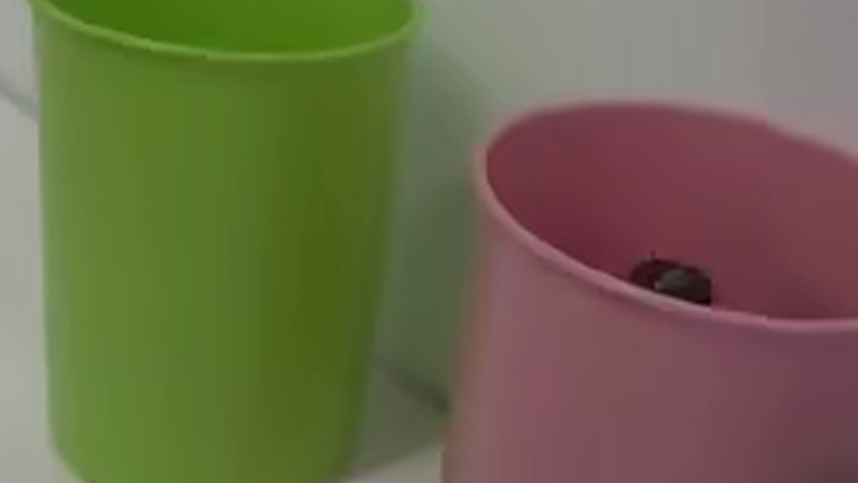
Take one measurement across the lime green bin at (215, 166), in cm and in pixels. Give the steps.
Actual span ≈ 14.4 cm
Opposite edges: (43, 224), (386, 224)
Span in the image = 386 - 43 = 343 px
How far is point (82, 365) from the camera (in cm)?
60.0
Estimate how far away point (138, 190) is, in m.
0.535
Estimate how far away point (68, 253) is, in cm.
57.5
